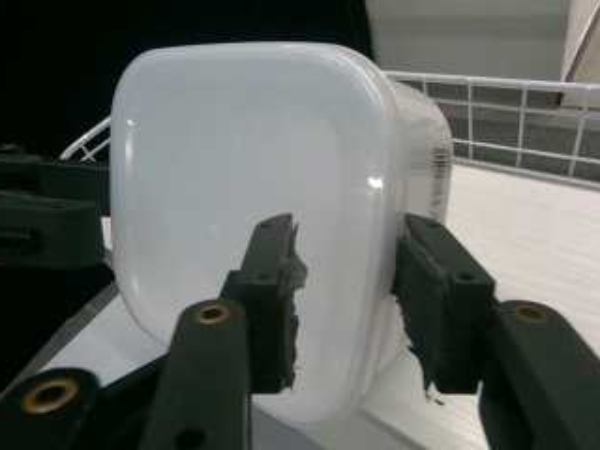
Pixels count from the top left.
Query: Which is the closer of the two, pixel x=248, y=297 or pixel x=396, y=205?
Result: pixel x=248, y=297
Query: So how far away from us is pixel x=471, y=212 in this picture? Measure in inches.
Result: 8.2
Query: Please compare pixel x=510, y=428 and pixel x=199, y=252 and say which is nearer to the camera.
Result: pixel x=510, y=428
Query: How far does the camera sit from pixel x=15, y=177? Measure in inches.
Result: 7.3
